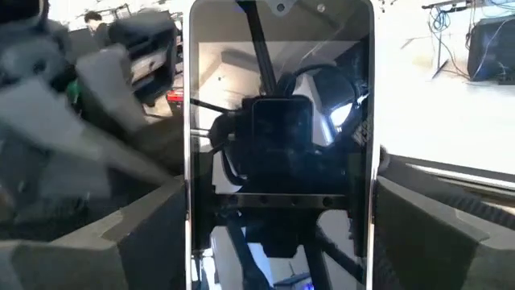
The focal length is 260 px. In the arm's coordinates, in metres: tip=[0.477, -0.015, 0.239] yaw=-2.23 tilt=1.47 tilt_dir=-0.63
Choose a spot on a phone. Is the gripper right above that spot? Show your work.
Phone: pixel (282, 121)
Where the gripper would land: (284, 196)
Offset right in the picture ≈ 0.006 m
Offset up in the picture ≈ 0.016 m
Picture right, in the arm's axes = (cos(yaw), sin(yaw)) = (cos(-2.23), sin(-2.23)) = (-0.612, -0.790)
Picture up, in the arm's axes = (-sin(yaw), cos(yaw)) = (0.790, -0.612)
Move = offset right × picture right + offset up × picture up = 0.006 × (-0.612, -0.790) + 0.016 × (0.790, -0.612) = (0.009, -0.015) m
New position = tip + move = (0.477, -0.015) + (0.009, -0.015) = (0.486, -0.030) m
Length of the move = √(0.009² + (-0.015)²) = 0.017 m
Lined up (within 0.02 m)? 0.017 < 0.02, so yes
